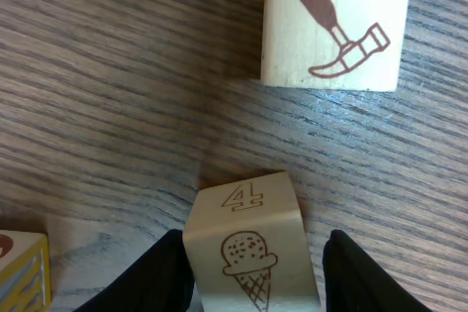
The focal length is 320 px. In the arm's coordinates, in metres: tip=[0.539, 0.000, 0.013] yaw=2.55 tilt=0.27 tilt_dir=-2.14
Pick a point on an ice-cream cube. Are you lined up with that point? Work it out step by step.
Ice-cream cube: at (247, 243)
Where the gripper would land: (245, 248)
Error right in the picture ≈ 0.001 m
Error up in the picture ≈ 0.009 m
Picture right, in the arm's axes = (cos(yaw), sin(yaw)) = (cos(2.55), sin(2.55)) = (-0.830, 0.558)
Picture up, in the arm's axes = (-sin(yaw), cos(yaw)) = (-0.558, -0.830)
Move = error right * picture right + error up * picture up = 0.001 * (-0.830, 0.558) + 0.009 * (-0.558, -0.830) = (-0.006, -0.007) m
Goal = tip + move = (0.539, 0.000) + (-0.006, -0.007) = (0.533, -0.007) m
Length of the move = sqrt((-0.006)^2 + (-0.007)^2) = 0.009 m
Lined up (within 0.02 m)? 0.009 < 0.02, so yes
